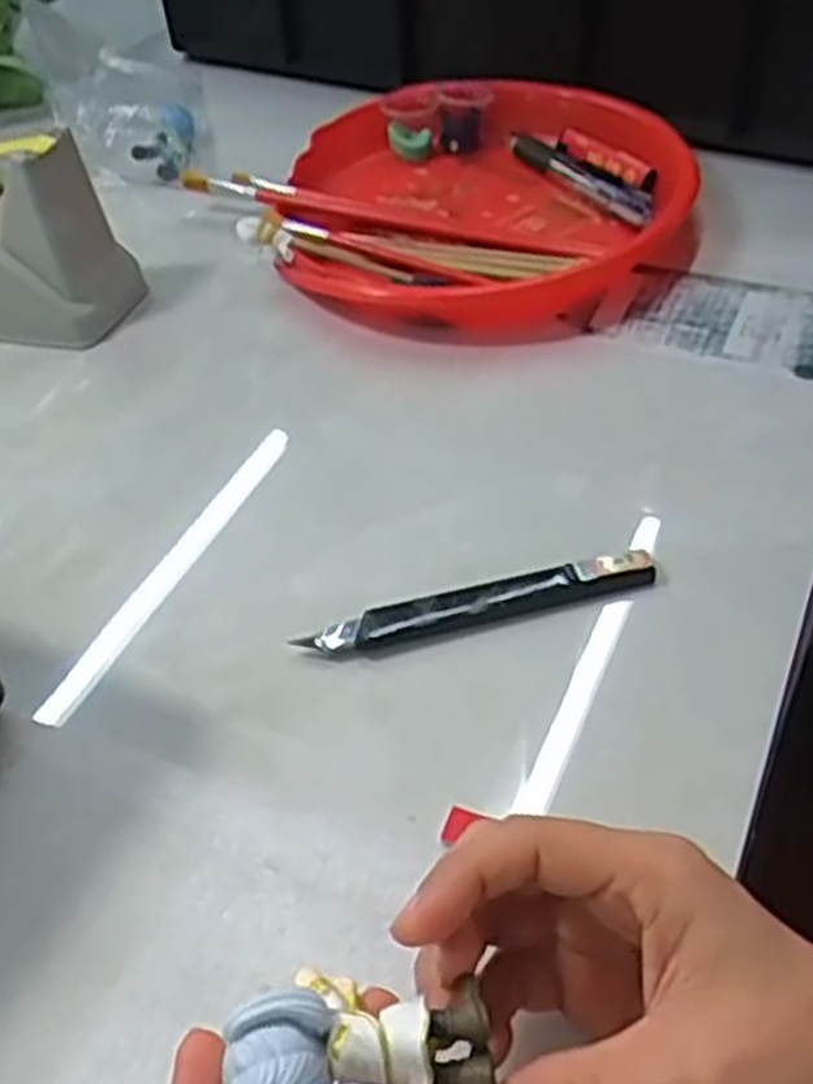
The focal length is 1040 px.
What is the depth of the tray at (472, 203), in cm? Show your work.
Edge pixels: (290, 171), (689, 224)
True size ≈ 23.9 cm
Apparent size = √((689 − 290)² + (224 − 171)²) = 403 px
Depth = focal length × true size / apparent size = 1040 × 23.9 / 403 = 61.7 cm
